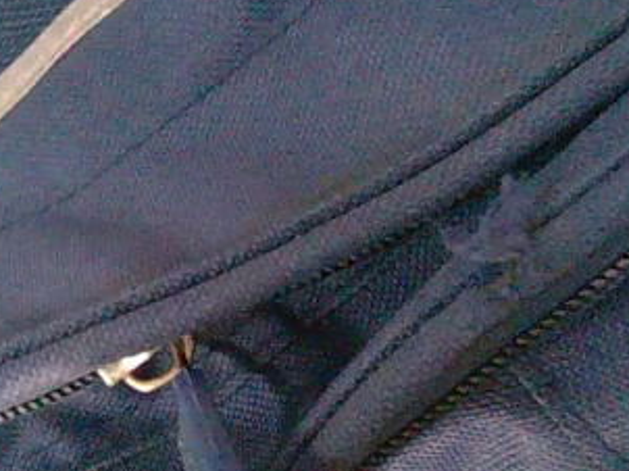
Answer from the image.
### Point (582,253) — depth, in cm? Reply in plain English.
About 9.1 centimetres from the camera.

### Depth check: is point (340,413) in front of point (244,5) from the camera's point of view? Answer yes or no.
Yes

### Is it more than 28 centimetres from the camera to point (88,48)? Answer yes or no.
No

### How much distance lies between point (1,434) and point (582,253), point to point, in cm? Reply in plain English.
Roughly 7.5 centimetres.

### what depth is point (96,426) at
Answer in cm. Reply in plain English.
It's 10.7 centimetres away.

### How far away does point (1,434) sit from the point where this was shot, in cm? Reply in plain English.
It's about 10.4 centimetres away.

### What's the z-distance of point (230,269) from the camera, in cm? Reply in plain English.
Around 9.5 centimetres.

